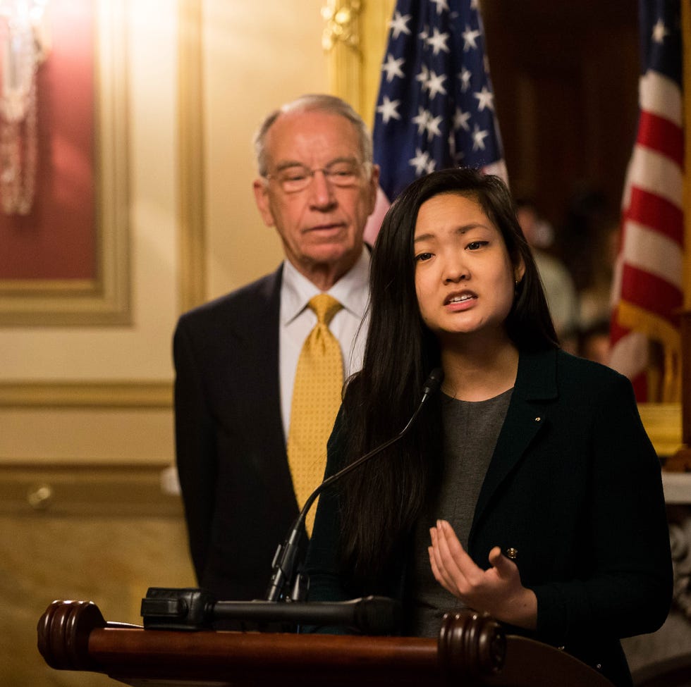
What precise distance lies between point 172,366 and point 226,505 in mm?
2820

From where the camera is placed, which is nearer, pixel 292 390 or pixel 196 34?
pixel 292 390

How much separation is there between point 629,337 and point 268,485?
2383mm

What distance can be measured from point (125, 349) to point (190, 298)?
0.36 m

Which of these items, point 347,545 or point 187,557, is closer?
point 347,545

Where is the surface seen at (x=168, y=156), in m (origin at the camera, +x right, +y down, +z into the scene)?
(-0.68, -0.72, 8.12)

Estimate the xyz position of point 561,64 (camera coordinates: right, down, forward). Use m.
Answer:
(1.24, -1.60, 12.20)

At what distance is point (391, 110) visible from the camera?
693 cm

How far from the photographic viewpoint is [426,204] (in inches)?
140

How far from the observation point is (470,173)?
145 inches

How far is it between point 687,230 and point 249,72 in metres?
1.99

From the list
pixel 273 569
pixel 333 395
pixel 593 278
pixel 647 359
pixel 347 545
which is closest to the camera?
pixel 273 569

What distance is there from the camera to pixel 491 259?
3.42 metres

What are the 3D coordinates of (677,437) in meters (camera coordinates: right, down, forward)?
(1.12, 0.32, 7.18)

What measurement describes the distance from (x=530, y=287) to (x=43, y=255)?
5.01 metres

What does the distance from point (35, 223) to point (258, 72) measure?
3.67 ft

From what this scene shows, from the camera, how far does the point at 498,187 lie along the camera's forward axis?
144 inches

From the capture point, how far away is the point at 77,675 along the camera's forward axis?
7988mm

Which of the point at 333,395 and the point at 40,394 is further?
the point at 40,394

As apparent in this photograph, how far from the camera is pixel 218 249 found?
8.02 meters

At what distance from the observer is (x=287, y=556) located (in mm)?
2758

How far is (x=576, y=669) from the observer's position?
106 inches

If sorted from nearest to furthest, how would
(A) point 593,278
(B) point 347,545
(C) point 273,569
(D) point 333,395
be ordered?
(C) point 273,569
(B) point 347,545
(D) point 333,395
(A) point 593,278
